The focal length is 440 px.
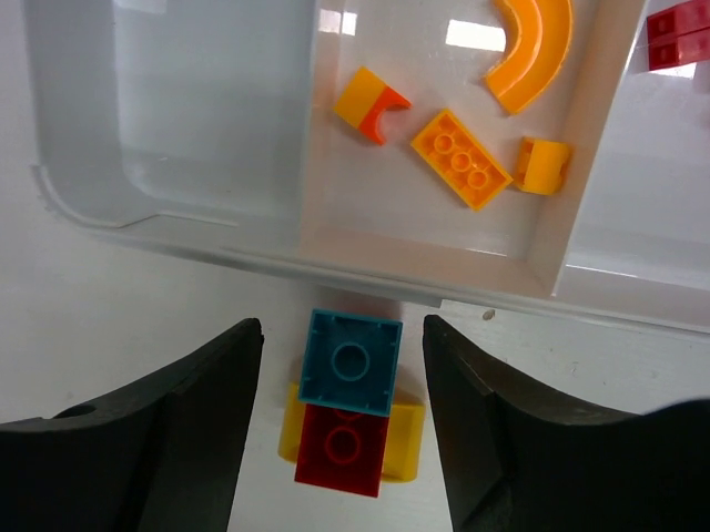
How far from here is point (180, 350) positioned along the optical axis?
0.208 metres

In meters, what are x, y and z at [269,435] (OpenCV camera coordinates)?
(-0.044, 0.083, 0.220)

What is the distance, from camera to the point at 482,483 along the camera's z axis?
3.16 inches

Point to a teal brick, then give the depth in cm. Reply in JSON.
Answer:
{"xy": [352, 362], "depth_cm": 15.0}

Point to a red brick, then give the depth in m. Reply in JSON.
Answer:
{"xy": [343, 443], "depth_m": 0.163}

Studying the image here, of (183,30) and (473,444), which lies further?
(183,30)

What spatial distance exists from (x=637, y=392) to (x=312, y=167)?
16.2cm

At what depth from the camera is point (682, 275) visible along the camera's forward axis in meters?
0.156

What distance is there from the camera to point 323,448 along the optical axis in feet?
0.536

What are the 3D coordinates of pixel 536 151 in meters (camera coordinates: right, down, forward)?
(0.054, -0.036, 0.132)

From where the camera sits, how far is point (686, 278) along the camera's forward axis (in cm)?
15.6

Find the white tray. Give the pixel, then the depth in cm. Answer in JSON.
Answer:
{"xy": [333, 266], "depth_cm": 13.3}

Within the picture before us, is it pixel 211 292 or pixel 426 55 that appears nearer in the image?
pixel 426 55

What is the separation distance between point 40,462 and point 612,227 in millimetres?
167

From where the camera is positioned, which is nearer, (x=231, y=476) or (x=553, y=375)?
(x=231, y=476)

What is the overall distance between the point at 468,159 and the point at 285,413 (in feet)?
0.429

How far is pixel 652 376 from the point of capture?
17.8 cm

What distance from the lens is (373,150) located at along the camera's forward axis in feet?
0.501

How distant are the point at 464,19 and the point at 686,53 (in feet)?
0.204

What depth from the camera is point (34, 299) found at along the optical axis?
20.9 centimetres
